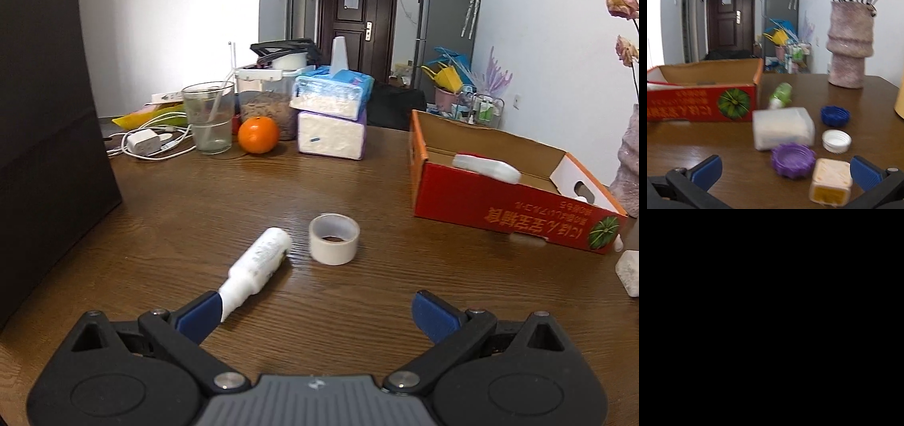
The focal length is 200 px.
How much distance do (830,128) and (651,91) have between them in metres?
0.33

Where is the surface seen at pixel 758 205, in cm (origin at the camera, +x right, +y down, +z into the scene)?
(-1.9, 10.5, 18.9)

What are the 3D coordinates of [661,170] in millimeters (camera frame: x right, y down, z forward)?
(-157, 88, 228)

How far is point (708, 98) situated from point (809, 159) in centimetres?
19.8

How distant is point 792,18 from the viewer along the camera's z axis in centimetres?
278.2

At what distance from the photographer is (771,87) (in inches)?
20.45

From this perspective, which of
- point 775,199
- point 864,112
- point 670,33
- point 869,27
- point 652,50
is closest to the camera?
point 775,199

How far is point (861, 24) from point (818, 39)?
1.40m

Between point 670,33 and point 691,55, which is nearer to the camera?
point 670,33

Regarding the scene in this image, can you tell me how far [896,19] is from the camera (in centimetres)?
61.3

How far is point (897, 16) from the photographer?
1.966 feet

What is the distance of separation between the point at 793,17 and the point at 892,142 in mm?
2840

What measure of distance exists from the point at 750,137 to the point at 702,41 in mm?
4397

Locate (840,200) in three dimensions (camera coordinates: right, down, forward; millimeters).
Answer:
(64, 97, 176)

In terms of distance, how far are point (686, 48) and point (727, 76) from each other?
3.38 metres

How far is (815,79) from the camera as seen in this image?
582 millimetres

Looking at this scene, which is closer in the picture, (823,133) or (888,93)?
(823,133)

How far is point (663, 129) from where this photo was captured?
32.1 cm

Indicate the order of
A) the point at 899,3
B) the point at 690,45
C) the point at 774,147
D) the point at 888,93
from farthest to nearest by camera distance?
the point at 690,45, the point at 899,3, the point at 888,93, the point at 774,147

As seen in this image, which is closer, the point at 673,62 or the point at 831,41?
the point at 831,41

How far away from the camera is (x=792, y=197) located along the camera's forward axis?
19.8 cm

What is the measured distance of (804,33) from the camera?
2.37m

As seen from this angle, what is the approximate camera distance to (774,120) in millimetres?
278
